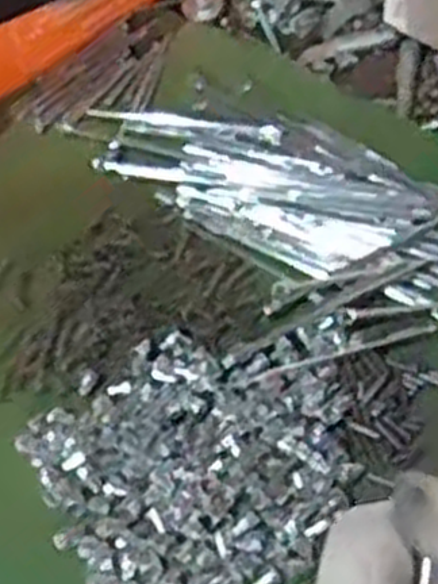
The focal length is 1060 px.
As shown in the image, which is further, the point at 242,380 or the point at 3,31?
the point at 3,31

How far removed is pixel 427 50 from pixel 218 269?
0.543ft

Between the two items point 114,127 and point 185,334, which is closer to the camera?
point 185,334

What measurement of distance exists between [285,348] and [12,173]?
152mm

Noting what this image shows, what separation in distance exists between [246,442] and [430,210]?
0.423 ft

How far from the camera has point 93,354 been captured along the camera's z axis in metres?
0.405

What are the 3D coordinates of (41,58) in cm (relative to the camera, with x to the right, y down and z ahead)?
(-8.1, -10.7, 49.1)

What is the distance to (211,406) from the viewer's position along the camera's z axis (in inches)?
15.18

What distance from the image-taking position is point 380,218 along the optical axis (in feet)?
1.432

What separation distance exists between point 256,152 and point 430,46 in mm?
107

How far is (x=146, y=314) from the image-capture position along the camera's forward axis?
1.357 ft

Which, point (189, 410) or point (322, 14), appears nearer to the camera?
point (189, 410)

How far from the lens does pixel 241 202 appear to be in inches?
17.56

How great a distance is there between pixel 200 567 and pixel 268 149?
0.193m

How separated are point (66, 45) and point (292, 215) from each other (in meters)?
0.141

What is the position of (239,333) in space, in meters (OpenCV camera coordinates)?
(0.008, 0.016, 0.405)

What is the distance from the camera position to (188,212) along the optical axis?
0.447m

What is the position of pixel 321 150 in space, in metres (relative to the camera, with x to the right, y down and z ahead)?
(0.045, -0.062, 0.462)

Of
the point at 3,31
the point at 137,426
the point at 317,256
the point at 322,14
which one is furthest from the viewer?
the point at 322,14

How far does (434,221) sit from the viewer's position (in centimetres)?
42.8

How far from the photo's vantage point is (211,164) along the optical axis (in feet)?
1.517

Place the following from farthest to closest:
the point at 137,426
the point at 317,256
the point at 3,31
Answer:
the point at 3,31 → the point at 317,256 → the point at 137,426

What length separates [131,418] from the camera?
38.6 cm
